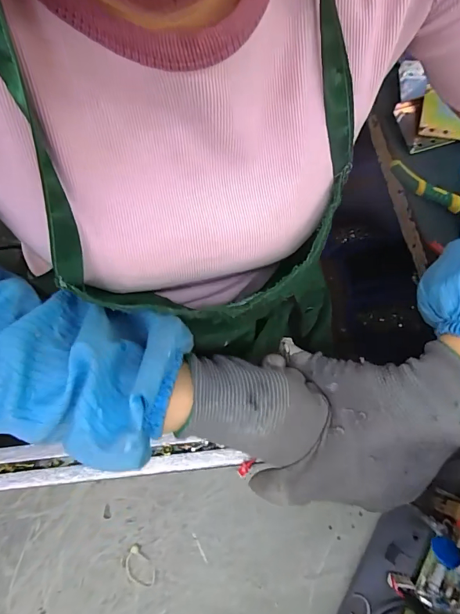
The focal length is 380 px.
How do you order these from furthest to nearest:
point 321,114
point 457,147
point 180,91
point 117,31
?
point 457,147
point 321,114
point 180,91
point 117,31

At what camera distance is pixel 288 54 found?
18.4 cm

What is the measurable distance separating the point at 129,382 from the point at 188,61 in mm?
172

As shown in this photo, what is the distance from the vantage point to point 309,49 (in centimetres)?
18.5

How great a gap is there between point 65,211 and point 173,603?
0.33 metres

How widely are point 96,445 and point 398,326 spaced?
0.73 m

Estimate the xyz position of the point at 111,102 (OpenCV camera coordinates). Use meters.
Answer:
(-0.054, -0.093, 0.174)

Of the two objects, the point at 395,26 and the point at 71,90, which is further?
the point at 395,26

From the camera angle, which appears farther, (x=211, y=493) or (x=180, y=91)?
(x=211, y=493)

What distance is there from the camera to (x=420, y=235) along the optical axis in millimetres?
430

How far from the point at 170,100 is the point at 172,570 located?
1.198ft

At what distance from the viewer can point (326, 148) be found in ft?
0.73

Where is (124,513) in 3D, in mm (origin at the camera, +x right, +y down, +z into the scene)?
(-99, 192, 357)

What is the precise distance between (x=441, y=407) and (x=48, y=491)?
1.165 feet

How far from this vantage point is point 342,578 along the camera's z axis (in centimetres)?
32.5

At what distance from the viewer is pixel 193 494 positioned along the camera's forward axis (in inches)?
14.26

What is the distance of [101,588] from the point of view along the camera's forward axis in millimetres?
334

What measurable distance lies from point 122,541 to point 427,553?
26.5 centimetres

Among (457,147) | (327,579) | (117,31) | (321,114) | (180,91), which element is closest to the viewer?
(117,31)

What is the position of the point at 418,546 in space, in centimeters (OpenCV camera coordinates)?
(16.1, 20.5, 32.7)

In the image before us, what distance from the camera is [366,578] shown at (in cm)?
32.2

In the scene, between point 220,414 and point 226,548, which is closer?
point 220,414

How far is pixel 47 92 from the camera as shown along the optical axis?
0.535 ft
